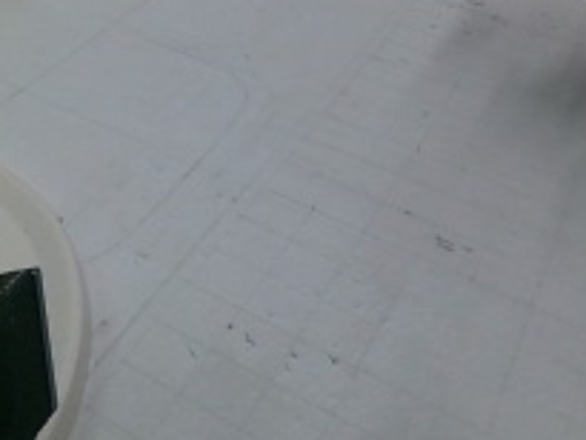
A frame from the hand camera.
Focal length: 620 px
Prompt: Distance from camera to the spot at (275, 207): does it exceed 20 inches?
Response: No.

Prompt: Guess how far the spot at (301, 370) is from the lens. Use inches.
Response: About 8.4 inches.

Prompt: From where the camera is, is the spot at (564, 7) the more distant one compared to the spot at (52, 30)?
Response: Yes.

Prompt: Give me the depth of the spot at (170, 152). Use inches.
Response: About 11.0 inches.

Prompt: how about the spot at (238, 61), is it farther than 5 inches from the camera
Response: Yes.

